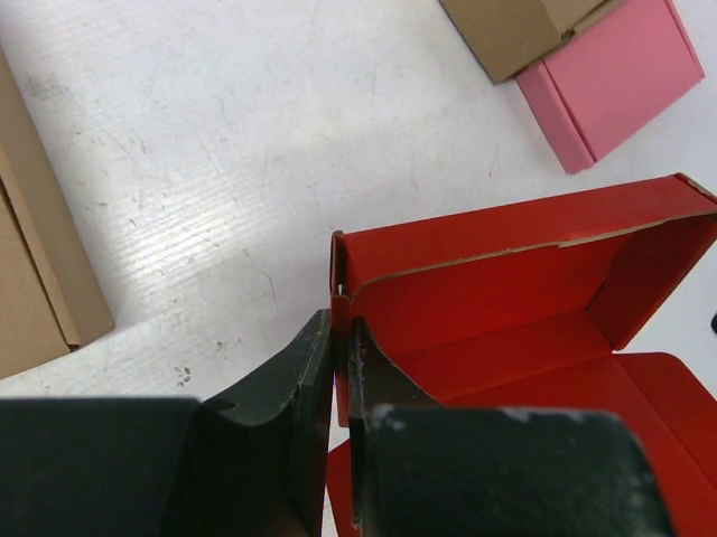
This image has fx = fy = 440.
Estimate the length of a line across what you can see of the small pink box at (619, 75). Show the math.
True size ≈ 13.0 cm
Edges: (542, 129), (685, 31)
Size in pixels = √((685 - 542)² + (129 - 31)²) = 173 px
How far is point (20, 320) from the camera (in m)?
0.179
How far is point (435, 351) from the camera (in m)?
0.200
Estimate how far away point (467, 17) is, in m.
0.283
